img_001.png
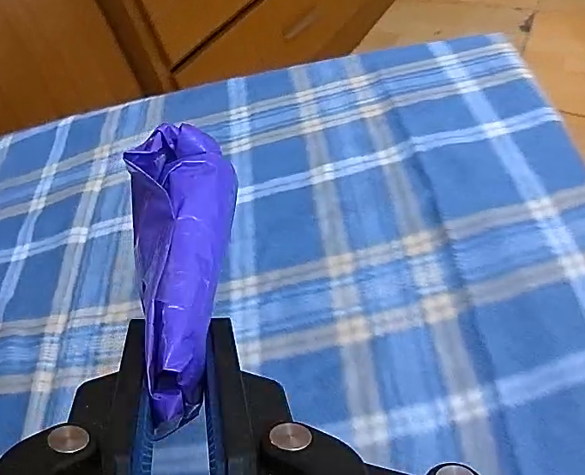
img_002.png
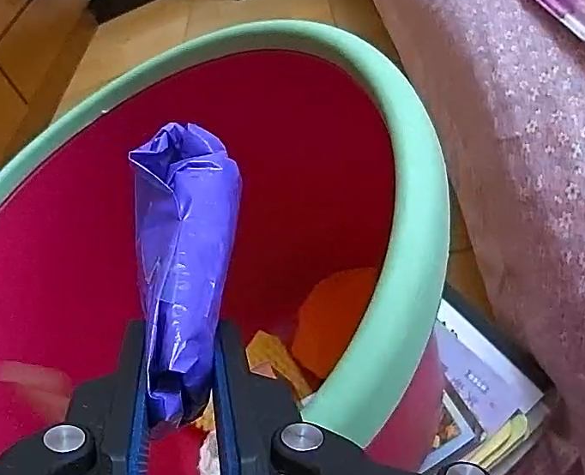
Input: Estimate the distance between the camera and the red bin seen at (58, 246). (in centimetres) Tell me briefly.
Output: Roughly 29.5 cm.
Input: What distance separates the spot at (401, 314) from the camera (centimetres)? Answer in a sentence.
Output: The camera is 13.9 cm from the spot at (401, 314).
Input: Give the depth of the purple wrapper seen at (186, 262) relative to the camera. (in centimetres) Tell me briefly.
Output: 12.2 cm or so.
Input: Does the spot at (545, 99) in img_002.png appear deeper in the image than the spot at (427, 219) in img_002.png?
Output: yes
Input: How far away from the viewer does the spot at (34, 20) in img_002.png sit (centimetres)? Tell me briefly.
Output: Depth: 156.3 cm.
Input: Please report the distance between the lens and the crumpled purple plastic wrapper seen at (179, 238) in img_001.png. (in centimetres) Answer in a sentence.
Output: I'd say 12.4 cm.
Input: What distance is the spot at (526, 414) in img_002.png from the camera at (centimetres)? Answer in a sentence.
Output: That's 36.3 cm.
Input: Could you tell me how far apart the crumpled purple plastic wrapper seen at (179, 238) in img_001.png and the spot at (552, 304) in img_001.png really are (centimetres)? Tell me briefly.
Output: Approximately 16.4 cm.
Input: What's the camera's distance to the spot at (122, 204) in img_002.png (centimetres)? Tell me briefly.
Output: Somewhere near 31.5 cm.
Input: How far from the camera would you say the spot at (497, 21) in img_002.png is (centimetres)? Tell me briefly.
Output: About 42.9 cm from the camera.
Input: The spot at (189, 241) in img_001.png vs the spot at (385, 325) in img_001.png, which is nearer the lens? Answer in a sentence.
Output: The spot at (189, 241) in img_001.png is the nearer one.
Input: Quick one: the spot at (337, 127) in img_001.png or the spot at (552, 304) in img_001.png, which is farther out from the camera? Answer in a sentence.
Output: The spot at (337, 127) in img_001.png lies farther out.
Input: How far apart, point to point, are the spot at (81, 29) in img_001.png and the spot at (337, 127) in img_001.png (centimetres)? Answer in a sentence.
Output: It comes to 67.1 cm.
